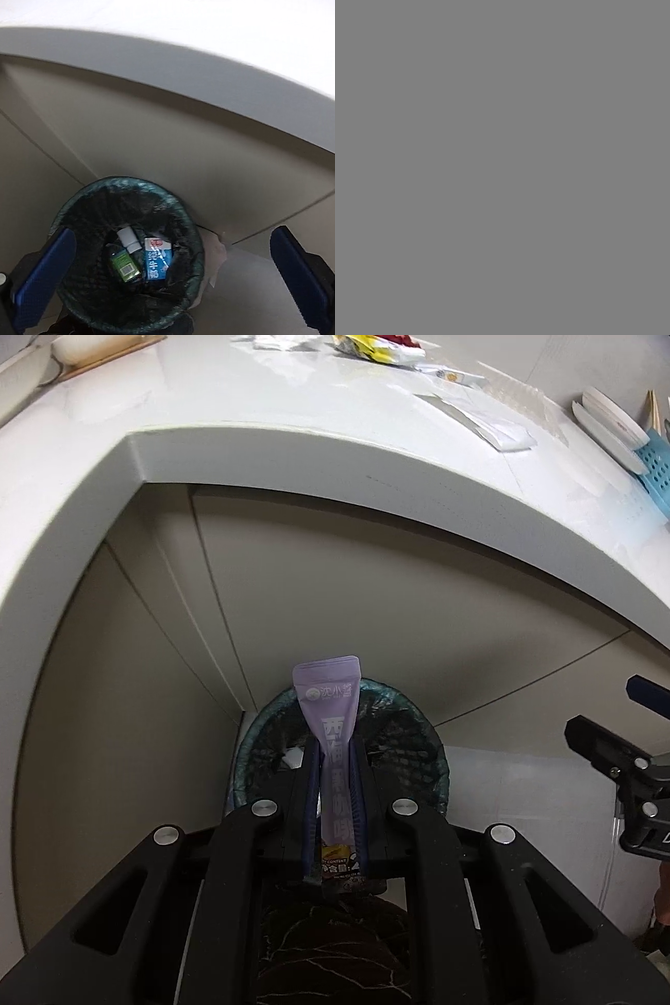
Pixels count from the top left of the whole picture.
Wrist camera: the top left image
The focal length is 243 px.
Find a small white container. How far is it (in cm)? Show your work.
Location: (129, 238)
Opposite edges: (122, 228), (135, 251)
Apparent size = sqrt((135 - 122)^2 + (251 - 228)^2) = 26 px
Physical size: about 6.6 cm
Distance = focal length * physical size / apparent size = 243 * 6.6 / 26 = 61.7 cm
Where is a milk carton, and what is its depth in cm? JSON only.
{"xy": [156, 258], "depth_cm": 55.8}
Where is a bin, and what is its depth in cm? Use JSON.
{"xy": [192, 260], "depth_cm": 36.4}
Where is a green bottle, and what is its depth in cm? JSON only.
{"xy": [124, 263], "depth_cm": 55.9}
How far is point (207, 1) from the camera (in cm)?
11.7
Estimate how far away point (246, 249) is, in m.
0.756
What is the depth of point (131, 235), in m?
0.592
